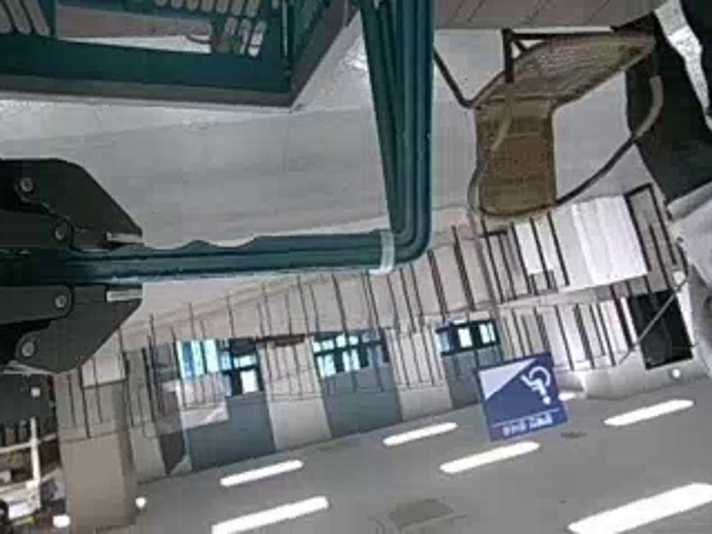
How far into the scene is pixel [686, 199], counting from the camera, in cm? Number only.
148.5
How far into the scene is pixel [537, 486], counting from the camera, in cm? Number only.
403.6
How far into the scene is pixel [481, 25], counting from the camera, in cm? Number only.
56.5
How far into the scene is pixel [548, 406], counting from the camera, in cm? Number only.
350.3
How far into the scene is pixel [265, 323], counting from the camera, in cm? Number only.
439.2
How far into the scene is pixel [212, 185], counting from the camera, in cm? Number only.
286.8
